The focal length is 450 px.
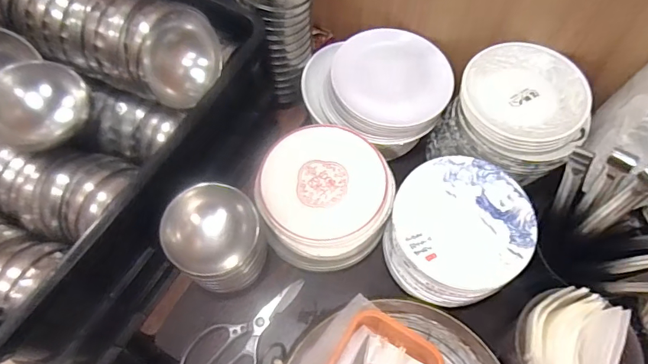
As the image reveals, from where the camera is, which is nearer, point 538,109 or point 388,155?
point 538,109

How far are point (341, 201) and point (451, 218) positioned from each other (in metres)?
0.149

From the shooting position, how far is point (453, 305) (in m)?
0.614

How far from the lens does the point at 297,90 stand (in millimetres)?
762

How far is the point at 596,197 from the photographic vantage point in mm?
510

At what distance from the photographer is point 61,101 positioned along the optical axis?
0.522 metres

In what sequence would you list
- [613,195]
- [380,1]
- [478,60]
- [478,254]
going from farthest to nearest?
[380,1], [478,60], [478,254], [613,195]

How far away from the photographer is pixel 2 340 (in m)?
0.426

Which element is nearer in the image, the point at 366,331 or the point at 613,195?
the point at 613,195

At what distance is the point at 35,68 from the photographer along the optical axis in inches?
19.91

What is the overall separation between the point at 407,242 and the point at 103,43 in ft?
1.362

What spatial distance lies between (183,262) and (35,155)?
0.210 m

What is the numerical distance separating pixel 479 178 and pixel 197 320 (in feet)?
1.502

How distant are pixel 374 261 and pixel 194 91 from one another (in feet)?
1.173

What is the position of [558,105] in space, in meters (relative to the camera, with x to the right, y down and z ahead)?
(0.317, -0.104, 0.607)

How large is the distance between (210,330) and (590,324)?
48.7 centimetres

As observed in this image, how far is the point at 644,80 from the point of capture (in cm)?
54.9

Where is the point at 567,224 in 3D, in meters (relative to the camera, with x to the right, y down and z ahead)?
(0.310, 0.055, 0.571)

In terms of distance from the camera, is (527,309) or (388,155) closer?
(527,309)

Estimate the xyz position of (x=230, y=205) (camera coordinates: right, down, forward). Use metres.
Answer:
(-0.121, 0.030, 0.579)

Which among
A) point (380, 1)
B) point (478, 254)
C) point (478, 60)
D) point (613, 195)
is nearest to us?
point (613, 195)

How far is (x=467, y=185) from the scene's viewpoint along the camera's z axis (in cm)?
60.7

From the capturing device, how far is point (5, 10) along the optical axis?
52.6 centimetres
